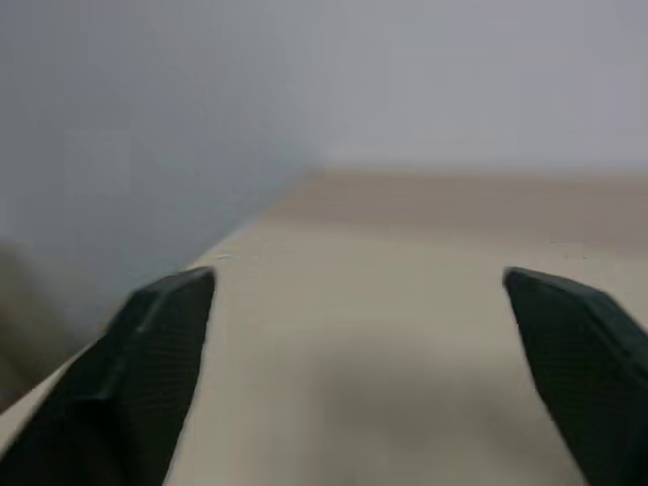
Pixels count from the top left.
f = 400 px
Point (627, 327) to point (180, 419), how far? Measure in centimeters. Say it as you would aloud. eight centimetres
What's the camera's distance to point (627, 327)? Measure in centimeters. Say it as you would aloud. seven centimetres
From where this photo was taken, how far away is point (551, 394)? Measure in centimeters. Say it as you would aloud. eight centimetres
Please tell me the depth of point (547, 279) as seen from the camera. Measure in centimeters. Say it as you would aloud. eight centimetres
Depth of point (180, 419) from the viewer? Measure in centimeters. Say it as you would aloud. seven centimetres
When you look at this photo, can you tell me which of the two, point (536, 319) or point (591, 329), is positioned farther away from the camera that took it? point (536, 319)
I want to know how far point (629, 331) is from the camera. Measure in centimeters. Say it as you would aloud. six centimetres
